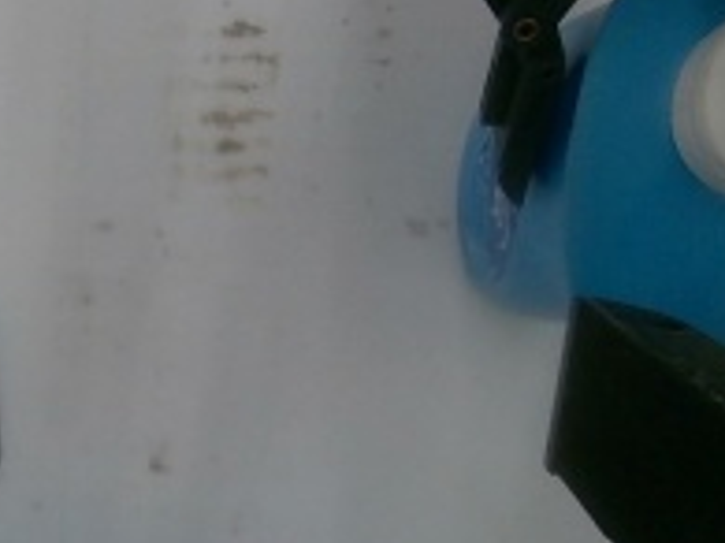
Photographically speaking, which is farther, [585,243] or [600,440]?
[585,243]

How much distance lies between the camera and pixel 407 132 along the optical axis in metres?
0.325

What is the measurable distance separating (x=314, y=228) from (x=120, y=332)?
91 mm

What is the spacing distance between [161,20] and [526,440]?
221mm

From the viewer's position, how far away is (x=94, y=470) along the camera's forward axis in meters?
0.329

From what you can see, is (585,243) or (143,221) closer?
(585,243)

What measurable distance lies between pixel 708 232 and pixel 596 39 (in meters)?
0.042

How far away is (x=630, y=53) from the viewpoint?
0.541ft

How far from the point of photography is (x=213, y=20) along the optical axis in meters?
0.319

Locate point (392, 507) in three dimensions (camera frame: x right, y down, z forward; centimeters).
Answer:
(1.1, 9.7, 33.4)

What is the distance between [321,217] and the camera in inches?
12.83

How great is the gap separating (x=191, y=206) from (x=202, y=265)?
0.025 metres

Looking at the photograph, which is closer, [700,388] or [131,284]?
[700,388]

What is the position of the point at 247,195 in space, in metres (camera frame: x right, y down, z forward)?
(-0.047, -0.031, 0.324)

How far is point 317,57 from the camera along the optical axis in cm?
32.2

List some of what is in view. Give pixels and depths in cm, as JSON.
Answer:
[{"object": "bottle", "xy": [633, 187], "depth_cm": 16.8}]

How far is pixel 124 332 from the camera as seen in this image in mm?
326

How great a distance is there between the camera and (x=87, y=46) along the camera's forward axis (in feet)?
1.043
